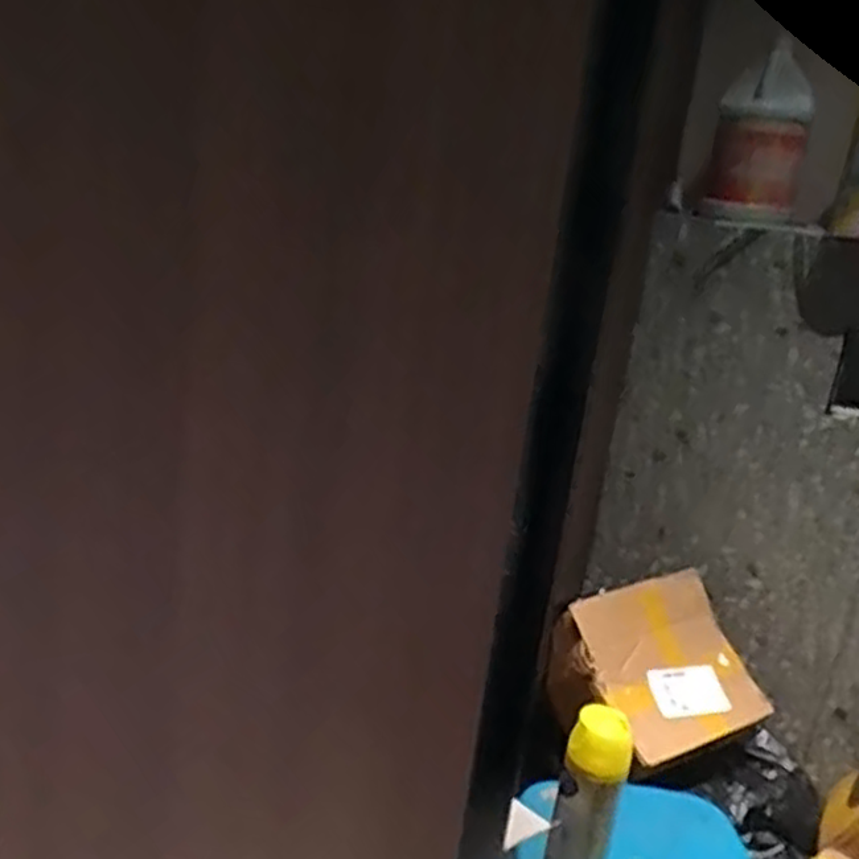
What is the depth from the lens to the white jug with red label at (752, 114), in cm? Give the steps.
Opposite edges: (783, 32), (749, 219)
Real size across the view ≈ 28.7 cm
Size in the image = √((783 - 749)² + (219 - 32)²) = 190 px
Focal length ≈ 850 px
Distance = focal length · real size / size in the image = 850 · 28.7 / 190 = 128.4 cm
